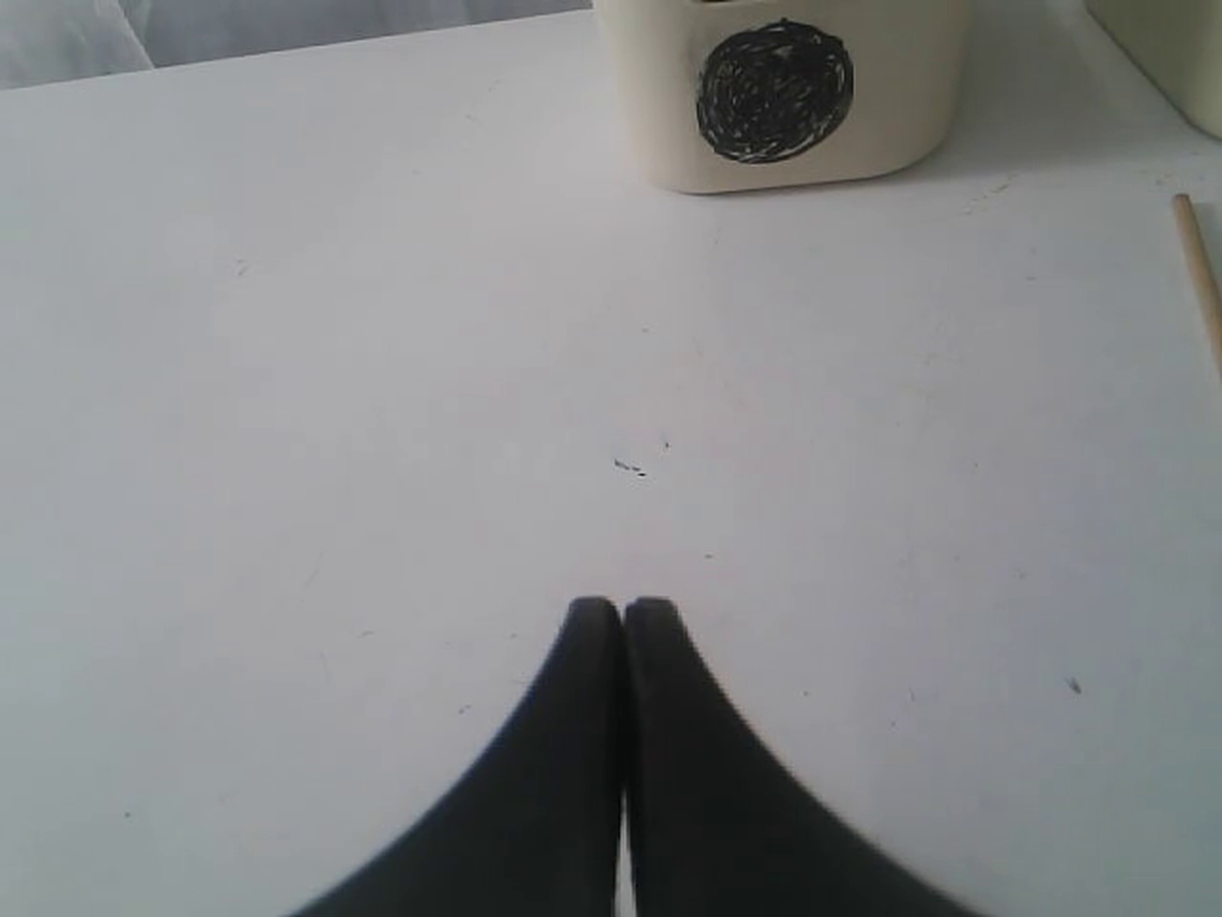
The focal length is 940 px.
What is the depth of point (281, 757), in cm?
25.8
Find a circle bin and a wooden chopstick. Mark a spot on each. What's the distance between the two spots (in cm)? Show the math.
Circle bin: pixel (774, 98), depth: about 39.0 cm
Wooden chopstick: pixel (1201, 277), depth: about 34.7 cm
Gap across the image: about 16.9 cm
Depth gap = 39.0 - 34.7 = 4.3 cm
Straight-line distance = sqrt(gap across the image^2 + depth gap^2) = sqrt(16.9^2 + 4.3^2) = 17.4 cm
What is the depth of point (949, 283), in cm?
37.1
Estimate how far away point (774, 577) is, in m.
0.278
